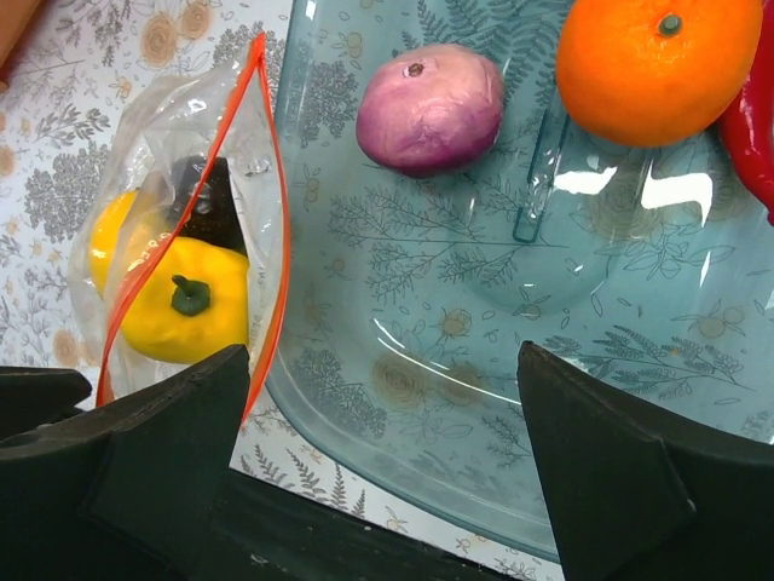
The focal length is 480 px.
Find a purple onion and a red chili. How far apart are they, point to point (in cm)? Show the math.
Purple onion: pixel (431, 108), depth ≈ 22.1 cm
Red chili: pixel (745, 126), depth ≈ 20.4 cm
Gap in the image plane ≈ 13.6 cm
Depth gap = 22.1 − 20.4 = 1.7 cm
Total distance = √(gap in the image plane² + depth gap²) = √(13.6² + 1.7²) = 13.7 cm
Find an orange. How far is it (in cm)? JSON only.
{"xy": [651, 69], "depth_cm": 17.4}
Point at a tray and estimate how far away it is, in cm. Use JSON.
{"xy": [622, 259], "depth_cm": 25.3}
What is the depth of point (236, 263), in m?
0.266
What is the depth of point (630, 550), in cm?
8.0
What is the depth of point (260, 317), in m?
0.251
